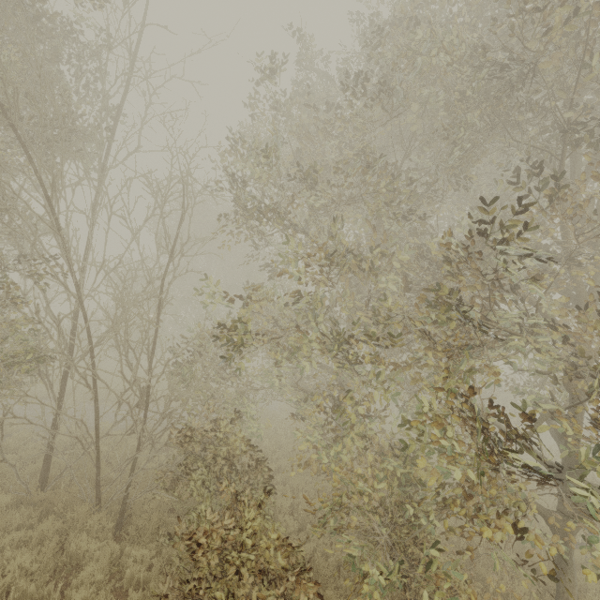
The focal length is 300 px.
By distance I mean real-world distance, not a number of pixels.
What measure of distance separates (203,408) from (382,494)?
4.25m

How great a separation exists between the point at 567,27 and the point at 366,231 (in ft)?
14.5

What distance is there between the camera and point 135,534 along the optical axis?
20.3 ft

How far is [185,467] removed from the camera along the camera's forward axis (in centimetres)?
643

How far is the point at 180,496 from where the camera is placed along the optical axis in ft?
21.6

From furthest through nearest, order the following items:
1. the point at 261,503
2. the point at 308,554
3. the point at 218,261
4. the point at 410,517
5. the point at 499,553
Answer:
the point at 218,261 → the point at 499,553 → the point at 308,554 → the point at 410,517 → the point at 261,503

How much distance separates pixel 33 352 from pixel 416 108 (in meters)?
9.97

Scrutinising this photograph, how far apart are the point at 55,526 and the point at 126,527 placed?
4.91 feet

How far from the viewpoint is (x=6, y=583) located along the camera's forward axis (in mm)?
4582

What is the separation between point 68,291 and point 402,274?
7623 millimetres

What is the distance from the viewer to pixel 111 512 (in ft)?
23.3

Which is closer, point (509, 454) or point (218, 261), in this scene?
point (509, 454)

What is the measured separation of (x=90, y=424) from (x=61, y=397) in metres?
6.29

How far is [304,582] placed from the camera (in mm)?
4180

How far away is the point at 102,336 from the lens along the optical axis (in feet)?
22.9

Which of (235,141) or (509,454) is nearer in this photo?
(509,454)

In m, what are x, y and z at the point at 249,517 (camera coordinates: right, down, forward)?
(-0.73, 3.17, 4.38)

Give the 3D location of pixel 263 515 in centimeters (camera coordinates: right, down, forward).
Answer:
(-60, 359, 501)

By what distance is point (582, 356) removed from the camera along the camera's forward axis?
4051 mm

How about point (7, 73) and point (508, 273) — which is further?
point (7, 73)

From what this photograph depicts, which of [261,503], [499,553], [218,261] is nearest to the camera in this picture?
[261,503]

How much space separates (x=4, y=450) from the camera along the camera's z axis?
887 centimetres

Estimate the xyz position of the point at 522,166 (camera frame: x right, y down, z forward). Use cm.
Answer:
(780, -468, 1051)
